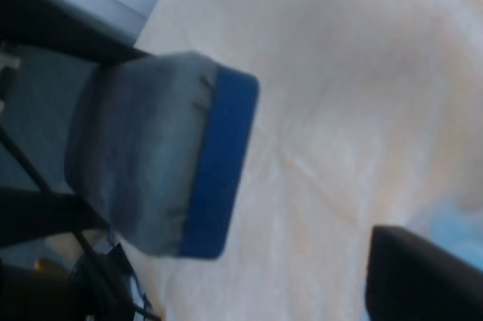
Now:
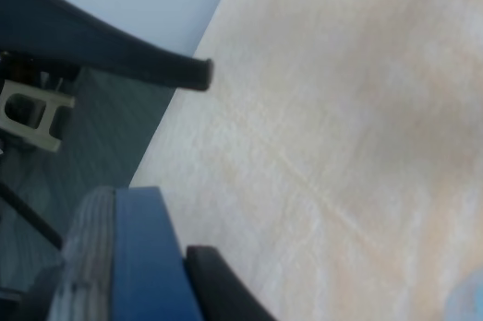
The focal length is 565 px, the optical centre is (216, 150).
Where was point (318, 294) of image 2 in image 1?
[274, 241]
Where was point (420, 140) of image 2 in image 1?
[377, 94]
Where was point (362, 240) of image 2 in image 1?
[318, 189]
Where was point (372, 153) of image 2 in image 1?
[331, 107]
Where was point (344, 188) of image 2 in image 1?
[303, 141]
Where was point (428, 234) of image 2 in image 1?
[381, 181]
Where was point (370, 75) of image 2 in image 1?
[331, 31]
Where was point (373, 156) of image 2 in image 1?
[332, 109]
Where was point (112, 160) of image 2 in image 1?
[59, 127]
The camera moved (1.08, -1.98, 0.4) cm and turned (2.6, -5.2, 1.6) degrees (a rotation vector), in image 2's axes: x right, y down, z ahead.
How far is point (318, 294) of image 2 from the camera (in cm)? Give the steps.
Same point in image 1: (274, 241)
Lens distortion: small
Without the rotation = (274, 241) rotated by (-2.6, 5.2, -1.6) degrees = (330, 267)
Parallax in y = 267 - 294 = -27 px
Pixels from centre = 267 - 150 = 117 px
Depth = (focal length · move down - pixels from centre · move ahead) / parallax = (565 · (-1.98) - 117 · 0.4) / (-27) = (-1118.7 - 46.8) / (-27) = -1165.5 / (-27) = 43.2 cm
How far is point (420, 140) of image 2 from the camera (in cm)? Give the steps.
Same point in image 1: (377, 94)
Lens distortion: small
Without the rotation = (377, 94) rotated by (-2.6, 5.2, -1.6) degrees = (432, 113)
Parallax in y = 113 - 140 = -27 px
Pixels from centre = 113 - 150 = -37 px
Depth = (focal length · move down - pixels from centre · move ahead) / parallax = (565 · (-1.98) - (-37) · 0.4) / (-27) = (-1118.7 - (-14.8)) / (-27) = -1103.9 / (-27) = 40.9 cm
